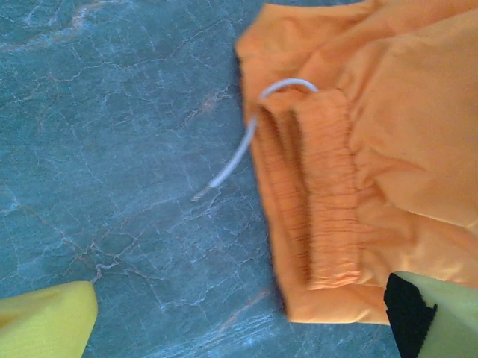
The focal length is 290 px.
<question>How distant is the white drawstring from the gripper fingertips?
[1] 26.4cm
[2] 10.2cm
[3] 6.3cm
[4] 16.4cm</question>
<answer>[4]</answer>
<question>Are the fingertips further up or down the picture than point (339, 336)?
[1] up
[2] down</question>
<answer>[1]</answer>
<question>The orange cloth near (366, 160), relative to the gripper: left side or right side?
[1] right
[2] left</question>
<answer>[1]</answer>
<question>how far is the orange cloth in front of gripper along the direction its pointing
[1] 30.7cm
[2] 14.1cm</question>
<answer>[2]</answer>
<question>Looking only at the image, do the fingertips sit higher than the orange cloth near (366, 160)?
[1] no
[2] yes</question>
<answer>[1]</answer>
